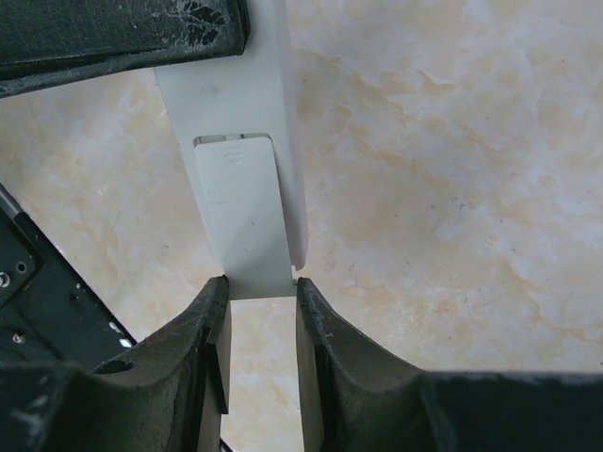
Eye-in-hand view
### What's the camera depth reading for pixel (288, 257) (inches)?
Around 5.4 inches.

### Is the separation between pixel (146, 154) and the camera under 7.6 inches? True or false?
False.

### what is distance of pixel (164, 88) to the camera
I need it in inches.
Around 4.2 inches.

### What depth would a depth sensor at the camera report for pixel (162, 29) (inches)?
Around 3.5 inches.

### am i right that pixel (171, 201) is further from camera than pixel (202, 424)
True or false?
True.

